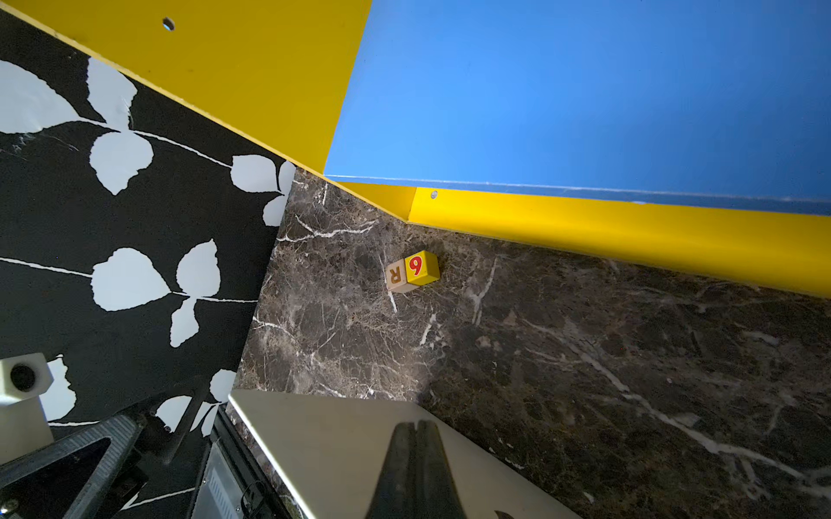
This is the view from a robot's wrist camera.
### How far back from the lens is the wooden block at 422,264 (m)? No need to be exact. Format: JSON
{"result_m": 0.33}

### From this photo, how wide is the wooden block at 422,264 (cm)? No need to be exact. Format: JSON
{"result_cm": 4}

